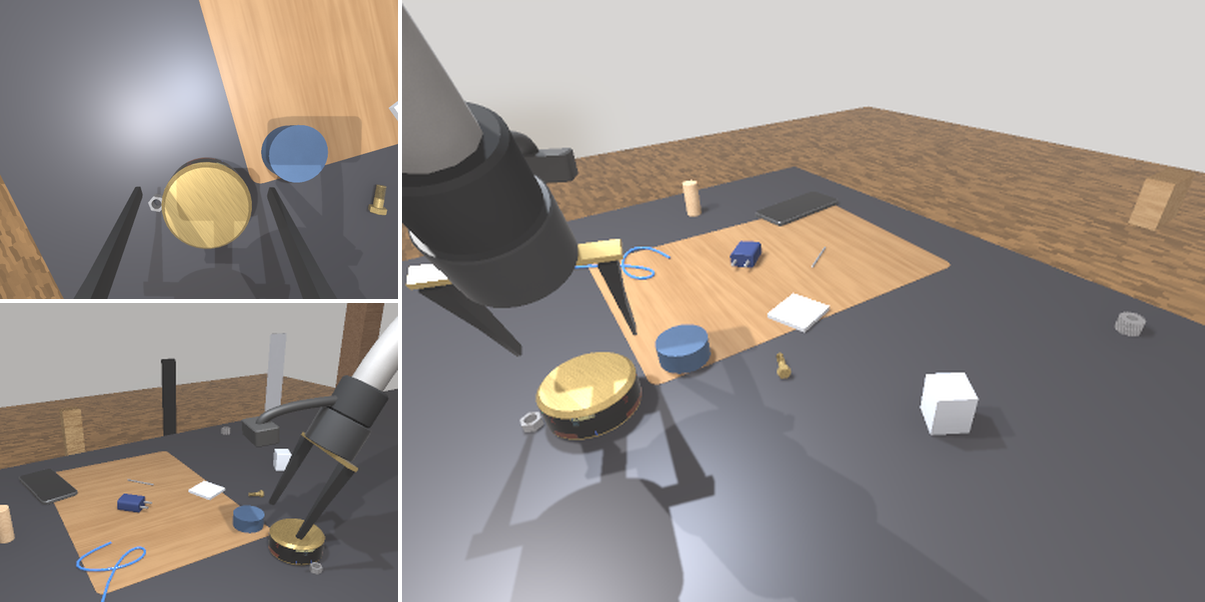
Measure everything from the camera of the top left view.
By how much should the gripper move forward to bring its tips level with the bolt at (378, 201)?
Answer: 3.3 cm
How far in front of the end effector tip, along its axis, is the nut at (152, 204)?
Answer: 3.3 cm
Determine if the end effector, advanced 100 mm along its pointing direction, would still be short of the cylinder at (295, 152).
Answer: nope
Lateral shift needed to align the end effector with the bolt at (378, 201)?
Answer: 18.2 cm right
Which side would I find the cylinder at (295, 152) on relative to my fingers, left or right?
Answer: right
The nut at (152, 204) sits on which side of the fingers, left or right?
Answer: left
